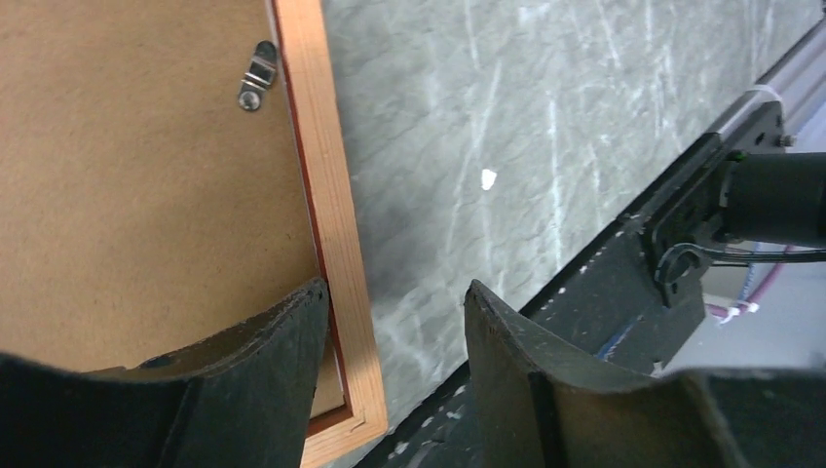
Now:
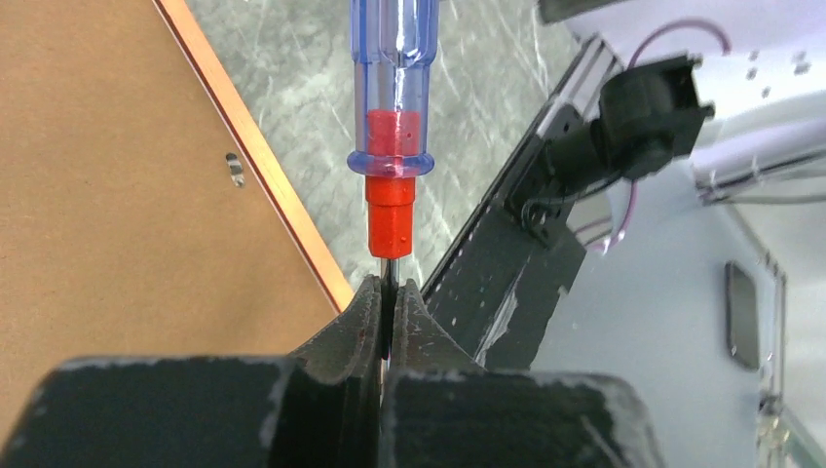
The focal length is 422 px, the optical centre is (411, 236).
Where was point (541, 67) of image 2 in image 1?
[765, 31]
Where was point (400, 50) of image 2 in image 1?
moved
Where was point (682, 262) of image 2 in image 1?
[791, 348]
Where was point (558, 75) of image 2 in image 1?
[779, 51]
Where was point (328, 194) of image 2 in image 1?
[412, 155]
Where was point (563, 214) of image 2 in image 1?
[701, 269]
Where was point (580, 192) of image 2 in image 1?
[746, 245]
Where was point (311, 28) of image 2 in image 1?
out of view
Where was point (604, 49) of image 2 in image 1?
out of view
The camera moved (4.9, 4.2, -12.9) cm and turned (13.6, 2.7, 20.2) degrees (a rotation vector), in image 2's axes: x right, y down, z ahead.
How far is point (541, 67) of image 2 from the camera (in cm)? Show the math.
Same point in image 1: (765, 31)
Lens distortion: small
Corrected for the turn = (765, 31) rotated by (-13.6, -2.7, -20.2) degrees = (636, 58)
Parallax in x = 636 − 541 = 95 px
Pixels from centre = 636 − 411 = 225 px
Depth = (focal length × move right − pixels from centre × move ahead) ÷ parallax = (422 × 4.9 − 225 × (-12.9)) ÷ 95 = (2067.8 − (-2902.5)) ÷ 95 = 4970.3 ÷ 95 = 52.3 cm
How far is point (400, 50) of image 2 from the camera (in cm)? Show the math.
Same point in image 1: it moved, so can't triangulate
Depth ≈ 10.0 cm
